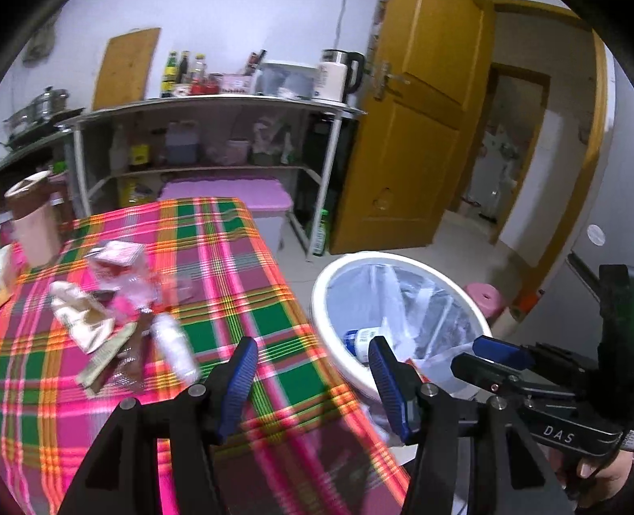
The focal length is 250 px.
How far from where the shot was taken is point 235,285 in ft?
0.887

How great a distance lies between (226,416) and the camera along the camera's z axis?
2.61 inches

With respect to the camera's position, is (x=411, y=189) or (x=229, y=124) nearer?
(x=229, y=124)

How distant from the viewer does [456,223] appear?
225.9 cm

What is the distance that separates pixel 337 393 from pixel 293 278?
35.93 inches

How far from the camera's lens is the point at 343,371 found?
201 mm

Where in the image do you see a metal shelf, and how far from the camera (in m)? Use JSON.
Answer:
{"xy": [221, 101], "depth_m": 0.693}

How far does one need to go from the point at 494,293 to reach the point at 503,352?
1.136 m

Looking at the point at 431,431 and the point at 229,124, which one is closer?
the point at 431,431

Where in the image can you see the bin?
(330, 285)

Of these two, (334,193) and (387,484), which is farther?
(334,193)

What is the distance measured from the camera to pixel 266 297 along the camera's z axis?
0.264 metres

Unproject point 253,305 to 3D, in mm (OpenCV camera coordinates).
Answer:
(-67, 50, 252)

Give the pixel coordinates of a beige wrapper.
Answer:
(82, 317)

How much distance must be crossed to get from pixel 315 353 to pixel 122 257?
21.8cm

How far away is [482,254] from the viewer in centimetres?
181.1

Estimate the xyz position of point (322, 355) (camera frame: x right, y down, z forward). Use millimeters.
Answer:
(5, 89, 215)

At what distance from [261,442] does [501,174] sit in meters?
3.981

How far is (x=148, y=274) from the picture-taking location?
228 millimetres

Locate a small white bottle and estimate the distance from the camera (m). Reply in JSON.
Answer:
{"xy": [175, 349], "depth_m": 0.164}

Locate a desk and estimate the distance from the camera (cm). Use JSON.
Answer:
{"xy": [245, 277], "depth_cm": 28.5}

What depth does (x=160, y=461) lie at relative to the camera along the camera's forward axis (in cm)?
10.3
